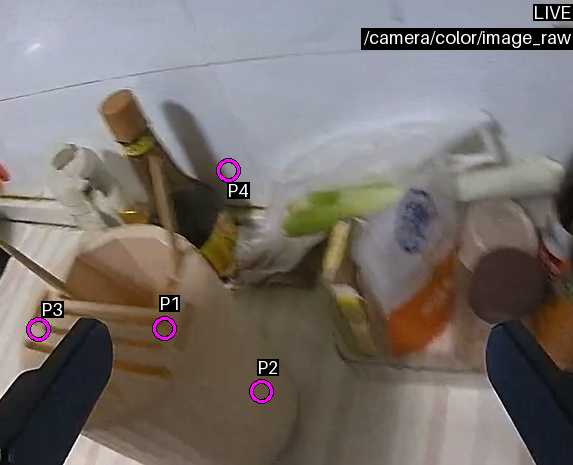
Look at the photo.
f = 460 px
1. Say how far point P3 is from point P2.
approx. 16.1 cm
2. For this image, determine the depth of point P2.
approx. 31.7 cm
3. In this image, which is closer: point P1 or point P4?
point P1
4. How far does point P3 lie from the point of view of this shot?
approx. 27.6 cm
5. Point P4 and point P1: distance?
approx. 24.4 cm
